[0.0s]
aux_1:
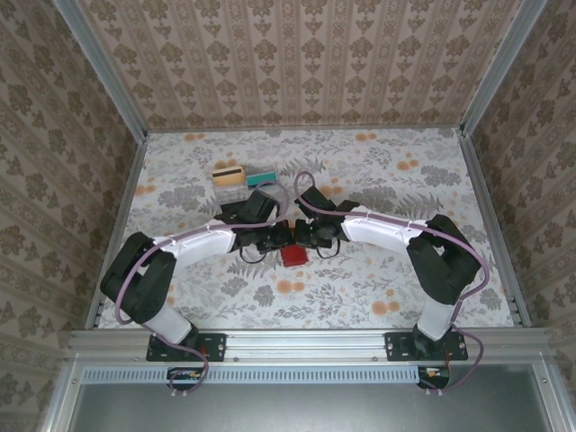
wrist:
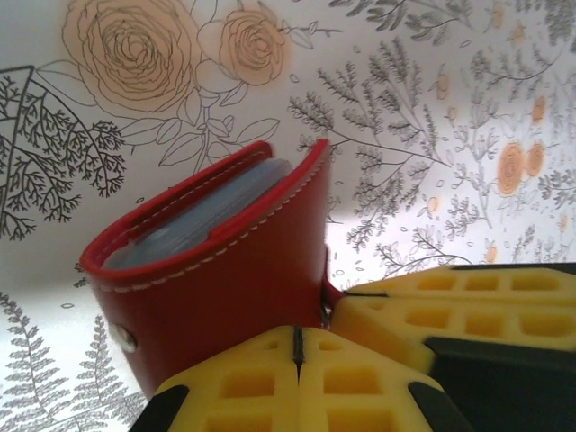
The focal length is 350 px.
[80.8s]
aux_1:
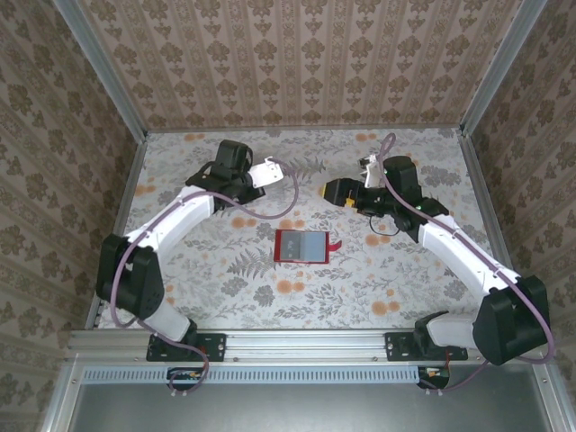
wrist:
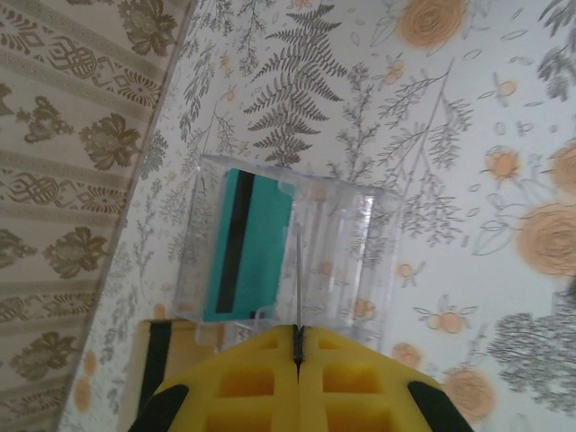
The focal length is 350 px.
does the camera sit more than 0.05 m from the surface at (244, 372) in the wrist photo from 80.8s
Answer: yes
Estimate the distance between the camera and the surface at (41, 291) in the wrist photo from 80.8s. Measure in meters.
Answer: The z-distance from the camera to the surface at (41, 291) in the wrist photo from 80.8s is 0.41 m.
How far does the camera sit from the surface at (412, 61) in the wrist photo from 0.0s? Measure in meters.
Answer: The surface at (412, 61) in the wrist photo from 0.0s lies at roughly 0.18 m from the camera.
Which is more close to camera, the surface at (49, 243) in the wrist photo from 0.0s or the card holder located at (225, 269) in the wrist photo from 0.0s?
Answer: Of the surface at (49, 243) in the wrist photo from 0.0s and the card holder located at (225, 269) in the wrist photo from 0.0s, the lower depth value goes to the card holder located at (225, 269) in the wrist photo from 0.0s.
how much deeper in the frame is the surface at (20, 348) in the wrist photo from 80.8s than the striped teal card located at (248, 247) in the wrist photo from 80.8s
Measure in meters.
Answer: Relative to the camera, the surface at (20, 348) in the wrist photo from 80.8s is deeper than the striped teal card located at (248, 247) in the wrist photo from 80.8s by 0.20 m.
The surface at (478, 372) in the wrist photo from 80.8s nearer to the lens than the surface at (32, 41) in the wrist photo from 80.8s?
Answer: yes
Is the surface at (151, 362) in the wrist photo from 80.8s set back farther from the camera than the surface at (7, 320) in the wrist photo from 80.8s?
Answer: no
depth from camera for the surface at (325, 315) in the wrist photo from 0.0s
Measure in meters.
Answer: From the lens, the surface at (325, 315) in the wrist photo from 0.0s is about 0.11 m away.
